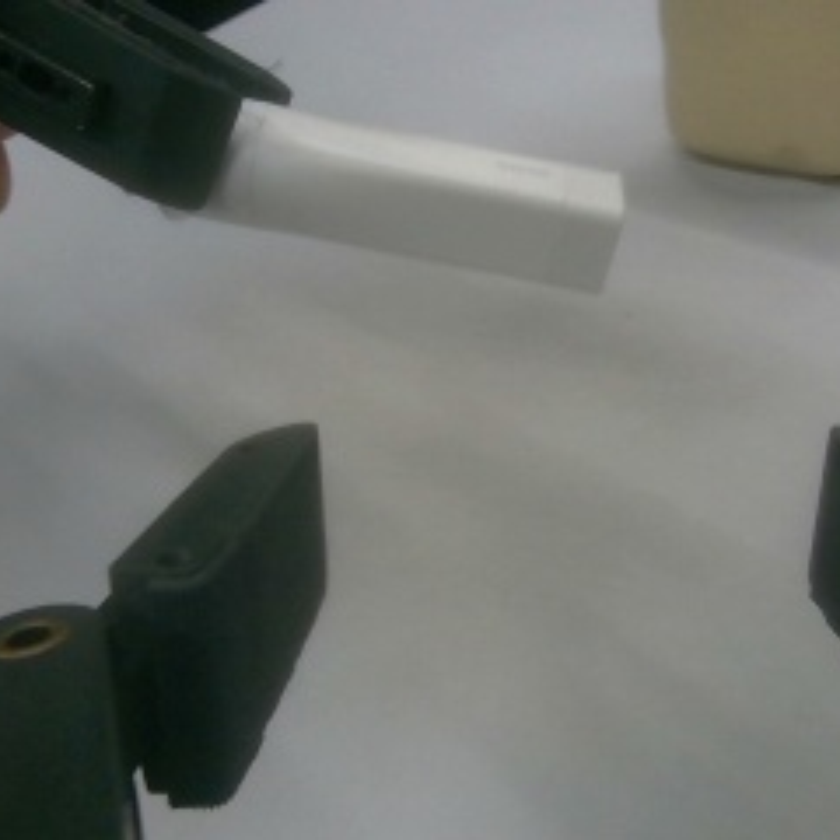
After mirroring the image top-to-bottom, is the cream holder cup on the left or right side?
right
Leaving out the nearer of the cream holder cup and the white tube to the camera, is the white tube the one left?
no
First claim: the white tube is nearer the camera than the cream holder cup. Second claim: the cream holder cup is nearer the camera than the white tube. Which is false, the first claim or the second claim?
the second claim
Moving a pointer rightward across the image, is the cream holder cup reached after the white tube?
yes
